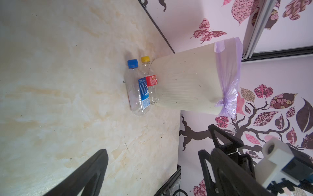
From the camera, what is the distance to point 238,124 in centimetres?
68.6

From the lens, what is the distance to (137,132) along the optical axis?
0.389 m

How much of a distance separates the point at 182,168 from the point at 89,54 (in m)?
0.877

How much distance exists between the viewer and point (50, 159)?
0.190m

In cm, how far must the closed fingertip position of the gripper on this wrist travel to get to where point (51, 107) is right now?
21.3

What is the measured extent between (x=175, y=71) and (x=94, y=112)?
26.9cm

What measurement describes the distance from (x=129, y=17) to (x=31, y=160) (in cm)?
39.5

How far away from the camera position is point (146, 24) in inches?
17.57

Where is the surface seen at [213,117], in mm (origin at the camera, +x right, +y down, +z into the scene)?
(387, 157, 762)

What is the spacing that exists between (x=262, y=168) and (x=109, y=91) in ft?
1.185

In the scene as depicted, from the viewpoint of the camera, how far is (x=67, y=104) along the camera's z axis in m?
0.213

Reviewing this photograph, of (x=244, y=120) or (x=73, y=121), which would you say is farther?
(x=244, y=120)

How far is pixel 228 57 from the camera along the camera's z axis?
0.300 metres

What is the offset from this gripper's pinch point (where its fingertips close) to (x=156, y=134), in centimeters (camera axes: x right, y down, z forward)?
(-0.6, 12.8, 41.3)

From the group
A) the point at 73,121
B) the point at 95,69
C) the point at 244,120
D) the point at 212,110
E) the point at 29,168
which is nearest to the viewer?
the point at 29,168

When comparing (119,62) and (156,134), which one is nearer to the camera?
(119,62)

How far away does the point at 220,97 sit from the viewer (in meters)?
0.317

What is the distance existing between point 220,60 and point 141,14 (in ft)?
1.064

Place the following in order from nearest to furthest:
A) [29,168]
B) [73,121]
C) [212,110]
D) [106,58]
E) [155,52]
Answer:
[29,168], [73,121], [106,58], [212,110], [155,52]

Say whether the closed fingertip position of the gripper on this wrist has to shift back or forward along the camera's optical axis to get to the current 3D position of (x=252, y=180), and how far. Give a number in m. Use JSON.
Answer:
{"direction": "back", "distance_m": 0.031}

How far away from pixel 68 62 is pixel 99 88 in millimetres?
78

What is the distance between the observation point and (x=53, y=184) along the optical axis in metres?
0.194

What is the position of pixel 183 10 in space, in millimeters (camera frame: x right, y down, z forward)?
(113, -344, 483)

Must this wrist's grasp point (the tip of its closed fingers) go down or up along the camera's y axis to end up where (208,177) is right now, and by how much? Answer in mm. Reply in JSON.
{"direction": "down", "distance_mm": 93}

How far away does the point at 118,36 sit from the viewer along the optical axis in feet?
1.052

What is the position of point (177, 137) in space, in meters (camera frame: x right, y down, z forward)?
(0.137, 0.287, 0.762)

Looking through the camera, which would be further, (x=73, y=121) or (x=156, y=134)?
(x=156, y=134)
